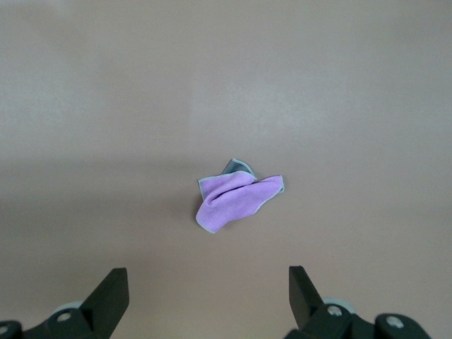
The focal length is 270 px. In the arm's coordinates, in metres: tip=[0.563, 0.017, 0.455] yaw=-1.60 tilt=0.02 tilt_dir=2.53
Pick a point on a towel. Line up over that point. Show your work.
Towel: at (234, 194)
Going straight down, the gripper lands at: (223, 169)
Gap right in the picture ≈ 0.024 m
Gap up in the picture ≈ -0.046 m
Picture right, in the arm's axes = (cos(yaw), sin(yaw)) = (cos(-1.60), sin(-1.60)) = (-0.029, -1.000)
Picture up, in the arm's axes = (-sin(yaw), cos(yaw)) = (1.000, -0.029)
Move = gap right * picture right + gap up * picture up = 0.024 * (-0.029, -1.000) + (-0.046) * (1.000, -0.029) = (-0.047, -0.023) m
Goal = tip + move = (0.563, 0.017) + (-0.047, -0.023) = (0.516, -0.006) m
Length of the move = sqrt((-0.047)^2 + (-0.023)^2) = 0.052 m
Lined up already (within 0.02 m)? 0.052 >= 0.02, so no
